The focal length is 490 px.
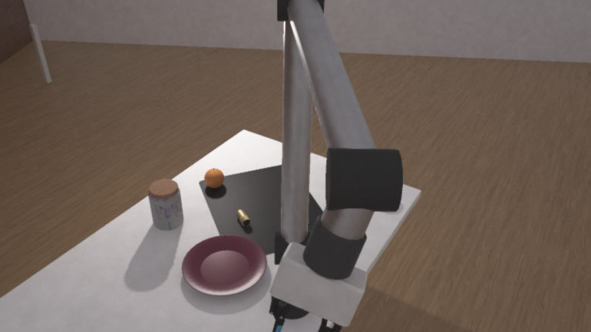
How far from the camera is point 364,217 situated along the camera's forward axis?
60.5 centimetres

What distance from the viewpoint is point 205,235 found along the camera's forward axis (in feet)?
4.678

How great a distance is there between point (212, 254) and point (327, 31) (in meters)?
0.772

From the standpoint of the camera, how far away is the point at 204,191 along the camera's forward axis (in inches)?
63.01

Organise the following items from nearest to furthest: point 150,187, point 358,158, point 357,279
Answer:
point 358,158
point 357,279
point 150,187

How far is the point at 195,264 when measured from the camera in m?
1.316

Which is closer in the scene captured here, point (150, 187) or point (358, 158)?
point (358, 158)

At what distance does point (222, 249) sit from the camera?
4.496 ft

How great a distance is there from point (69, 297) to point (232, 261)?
413 millimetres

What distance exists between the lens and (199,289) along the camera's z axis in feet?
4.042

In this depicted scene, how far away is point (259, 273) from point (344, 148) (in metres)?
0.755

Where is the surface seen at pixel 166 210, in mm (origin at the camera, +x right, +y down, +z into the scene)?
(-363, 126, 1393)

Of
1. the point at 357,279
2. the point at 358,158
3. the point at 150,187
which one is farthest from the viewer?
the point at 150,187

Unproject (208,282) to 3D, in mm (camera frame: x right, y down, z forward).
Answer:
(-225, 301, 1269)

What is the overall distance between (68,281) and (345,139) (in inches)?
38.24

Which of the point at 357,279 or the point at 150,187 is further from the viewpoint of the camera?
the point at 150,187

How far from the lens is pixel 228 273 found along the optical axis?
4.260 ft

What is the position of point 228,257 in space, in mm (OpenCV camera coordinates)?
(-184, 250, 1348)

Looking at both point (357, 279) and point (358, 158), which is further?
point (357, 279)

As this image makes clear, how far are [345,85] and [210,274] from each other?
0.772 m

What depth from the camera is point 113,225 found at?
4.773 ft

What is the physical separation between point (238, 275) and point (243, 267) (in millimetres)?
33

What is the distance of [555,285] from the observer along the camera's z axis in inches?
88.88
